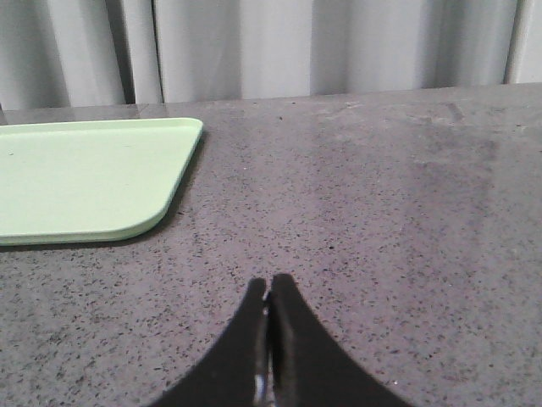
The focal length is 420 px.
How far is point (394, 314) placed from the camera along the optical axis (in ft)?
0.724

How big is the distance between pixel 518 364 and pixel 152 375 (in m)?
0.167

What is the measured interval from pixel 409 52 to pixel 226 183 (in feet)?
1.309

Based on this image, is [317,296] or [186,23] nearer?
[317,296]

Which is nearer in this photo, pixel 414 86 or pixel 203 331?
pixel 203 331

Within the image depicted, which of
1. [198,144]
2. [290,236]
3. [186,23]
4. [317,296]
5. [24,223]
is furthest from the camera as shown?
[186,23]

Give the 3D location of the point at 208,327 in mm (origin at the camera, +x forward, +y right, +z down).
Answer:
(219, -31, 70)

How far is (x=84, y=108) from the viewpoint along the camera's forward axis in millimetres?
646

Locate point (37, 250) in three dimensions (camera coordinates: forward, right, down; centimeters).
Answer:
(29.2, -16.0, 3.9)

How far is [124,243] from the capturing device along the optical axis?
29.5 centimetres

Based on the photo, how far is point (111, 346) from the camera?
21.1cm

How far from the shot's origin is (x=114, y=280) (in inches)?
10.18

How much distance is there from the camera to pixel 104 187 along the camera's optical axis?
37.4cm

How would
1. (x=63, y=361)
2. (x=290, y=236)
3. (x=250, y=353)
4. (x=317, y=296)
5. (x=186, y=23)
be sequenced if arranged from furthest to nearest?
1. (x=186, y=23)
2. (x=290, y=236)
3. (x=317, y=296)
4. (x=63, y=361)
5. (x=250, y=353)

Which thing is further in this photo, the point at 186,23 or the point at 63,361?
the point at 186,23

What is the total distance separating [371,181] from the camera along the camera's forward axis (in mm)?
365

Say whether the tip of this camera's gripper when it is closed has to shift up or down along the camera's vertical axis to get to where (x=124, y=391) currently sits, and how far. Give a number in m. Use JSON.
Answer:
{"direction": "down", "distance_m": 0.056}

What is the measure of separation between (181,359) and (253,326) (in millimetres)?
132

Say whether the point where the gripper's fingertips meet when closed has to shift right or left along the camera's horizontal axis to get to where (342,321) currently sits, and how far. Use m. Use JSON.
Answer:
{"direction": "right", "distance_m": 0.036}

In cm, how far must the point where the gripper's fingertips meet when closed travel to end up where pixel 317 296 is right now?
12.4

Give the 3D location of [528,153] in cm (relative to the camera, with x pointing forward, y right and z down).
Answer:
(40.0, 24.8, -3.9)

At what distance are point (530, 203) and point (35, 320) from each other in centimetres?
34.0

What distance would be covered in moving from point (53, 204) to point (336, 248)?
0.236 metres

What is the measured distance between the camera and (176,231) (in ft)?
1.004

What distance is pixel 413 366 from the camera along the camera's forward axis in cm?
19.1

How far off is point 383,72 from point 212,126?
285mm

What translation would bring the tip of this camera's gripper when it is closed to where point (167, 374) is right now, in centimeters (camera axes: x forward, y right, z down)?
(7.7, -5.0, 5.1)
